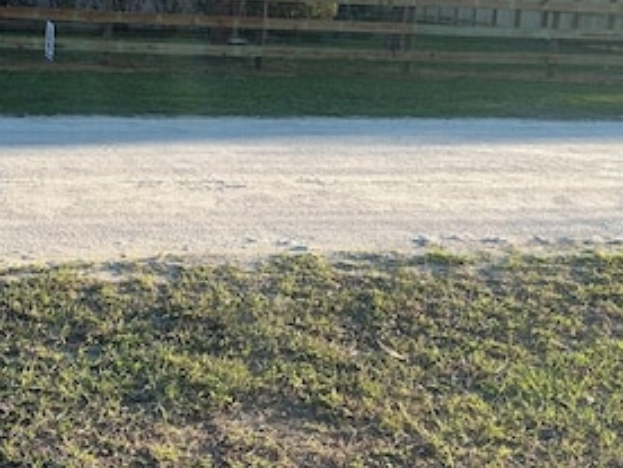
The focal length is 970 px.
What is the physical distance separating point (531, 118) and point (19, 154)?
6.25 meters

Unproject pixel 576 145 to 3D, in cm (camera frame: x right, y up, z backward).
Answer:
(246, 85, -953)

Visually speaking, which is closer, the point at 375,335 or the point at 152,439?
the point at 152,439

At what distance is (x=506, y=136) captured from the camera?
9827 millimetres

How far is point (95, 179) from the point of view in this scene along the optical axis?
663 cm

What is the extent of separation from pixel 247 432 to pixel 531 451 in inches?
37.4

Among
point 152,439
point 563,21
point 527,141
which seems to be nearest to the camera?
point 152,439

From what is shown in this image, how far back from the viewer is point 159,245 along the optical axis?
520 cm

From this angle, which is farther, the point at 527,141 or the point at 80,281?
the point at 527,141

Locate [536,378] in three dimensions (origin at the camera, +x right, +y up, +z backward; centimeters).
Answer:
(85, -55, -400)

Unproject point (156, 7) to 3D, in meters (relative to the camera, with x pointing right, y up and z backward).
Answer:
(-3.03, 4.44, -18.58)

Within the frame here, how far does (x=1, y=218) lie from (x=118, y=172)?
1.52m

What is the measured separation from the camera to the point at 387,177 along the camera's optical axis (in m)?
7.38

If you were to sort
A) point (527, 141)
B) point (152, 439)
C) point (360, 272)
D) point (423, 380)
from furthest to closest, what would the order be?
point (527, 141) → point (360, 272) → point (423, 380) → point (152, 439)

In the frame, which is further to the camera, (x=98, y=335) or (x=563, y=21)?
(x=563, y=21)

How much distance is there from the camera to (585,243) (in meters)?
5.95

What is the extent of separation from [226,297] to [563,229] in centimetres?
261

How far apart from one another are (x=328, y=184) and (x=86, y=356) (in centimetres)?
347

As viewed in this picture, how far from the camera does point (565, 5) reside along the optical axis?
51.0 ft

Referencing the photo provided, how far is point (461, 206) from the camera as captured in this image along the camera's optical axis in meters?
6.62

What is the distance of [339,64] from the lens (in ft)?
47.5

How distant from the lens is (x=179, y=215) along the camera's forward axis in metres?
5.86

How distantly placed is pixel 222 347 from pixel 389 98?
27.5ft
